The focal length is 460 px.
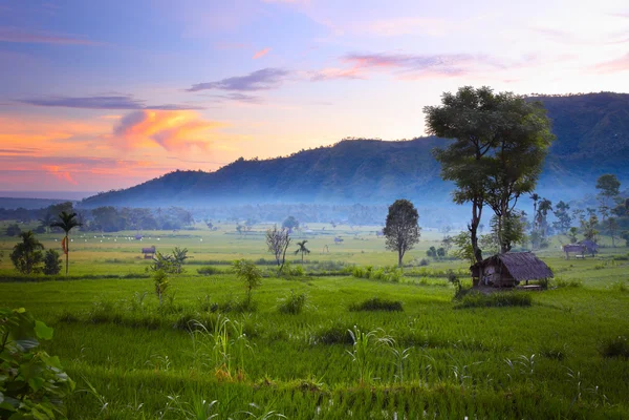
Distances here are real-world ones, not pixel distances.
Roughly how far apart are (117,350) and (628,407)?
851 cm

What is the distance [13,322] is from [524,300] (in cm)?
1811

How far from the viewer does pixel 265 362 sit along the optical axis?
8148 millimetres

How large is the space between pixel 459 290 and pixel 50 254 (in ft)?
136

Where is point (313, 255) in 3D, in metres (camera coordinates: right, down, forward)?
(-0.09, 7.90, 79.00)

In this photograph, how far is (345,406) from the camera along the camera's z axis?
523 cm

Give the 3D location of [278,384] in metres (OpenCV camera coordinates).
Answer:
(-0.49, 2.36, 6.15)

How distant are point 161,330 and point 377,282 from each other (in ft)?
76.4

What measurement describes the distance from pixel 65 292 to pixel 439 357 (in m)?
21.6

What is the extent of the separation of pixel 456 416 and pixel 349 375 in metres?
2.45

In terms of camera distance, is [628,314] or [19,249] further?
[19,249]

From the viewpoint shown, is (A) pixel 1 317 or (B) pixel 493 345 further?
(B) pixel 493 345

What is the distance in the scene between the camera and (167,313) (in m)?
13.5

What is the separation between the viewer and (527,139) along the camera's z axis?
2830 centimetres

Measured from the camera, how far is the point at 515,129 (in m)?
27.8

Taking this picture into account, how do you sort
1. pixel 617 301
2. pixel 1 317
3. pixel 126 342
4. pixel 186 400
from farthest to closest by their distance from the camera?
pixel 617 301 > pixel 126 342 > pixel 186 400 > pixel 1 317

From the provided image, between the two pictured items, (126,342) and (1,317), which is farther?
(126,342)

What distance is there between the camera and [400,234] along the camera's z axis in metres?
60.8

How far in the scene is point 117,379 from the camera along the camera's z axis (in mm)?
6301

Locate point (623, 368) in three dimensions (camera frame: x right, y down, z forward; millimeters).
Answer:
(5398, 2759, 7969)

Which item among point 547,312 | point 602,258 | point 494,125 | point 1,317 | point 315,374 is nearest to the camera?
point 1,317

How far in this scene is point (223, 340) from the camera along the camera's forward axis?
22.0 ft

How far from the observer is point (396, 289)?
2878cm
